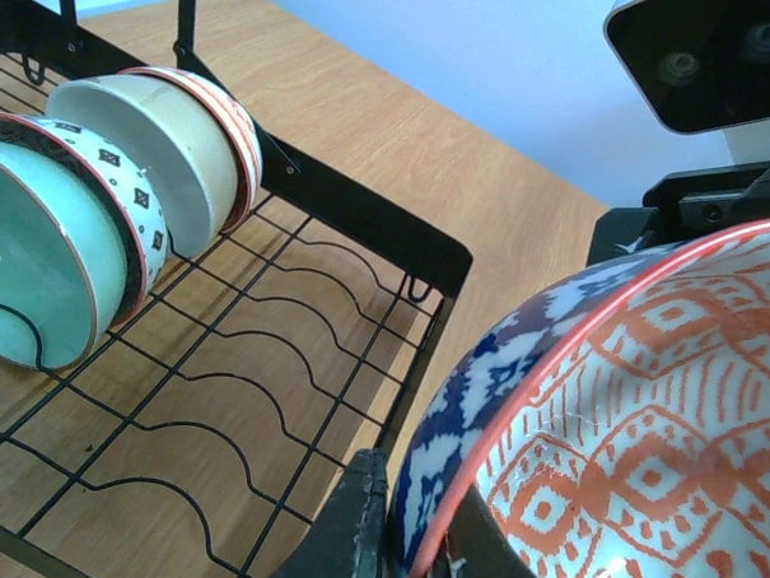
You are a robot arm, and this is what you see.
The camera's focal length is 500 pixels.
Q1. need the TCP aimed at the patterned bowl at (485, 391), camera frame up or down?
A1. up

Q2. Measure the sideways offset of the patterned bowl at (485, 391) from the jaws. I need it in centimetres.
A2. right: 1

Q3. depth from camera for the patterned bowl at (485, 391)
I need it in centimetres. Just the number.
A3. 7

